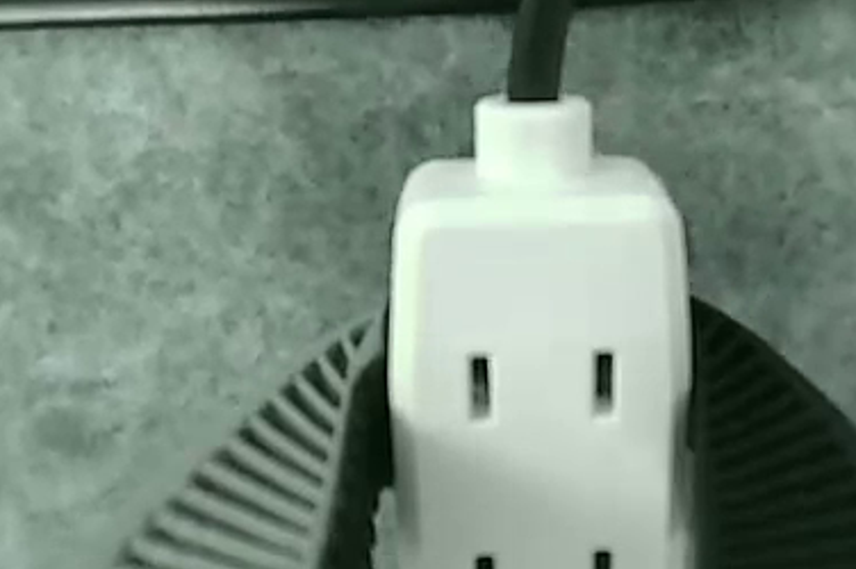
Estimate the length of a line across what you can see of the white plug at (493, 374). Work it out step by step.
True size ≈ 3.0 cm
Opposite edges: (388, 374), (688, 374)
Apparent size = 688 − 388 = 300 px
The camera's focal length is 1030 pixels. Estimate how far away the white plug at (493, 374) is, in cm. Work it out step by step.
Distance from the camera = focal length × true size / apparent size = 1030 × 3.0 / 300 = 10.3 cm
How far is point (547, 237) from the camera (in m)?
0.10
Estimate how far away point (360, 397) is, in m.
0.10
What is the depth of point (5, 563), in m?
0.13
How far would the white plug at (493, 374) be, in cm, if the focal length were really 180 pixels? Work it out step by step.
Distance from the camera = focal length × true size / apparent size = 180 × 3.0 / 300 = 1.8 cm
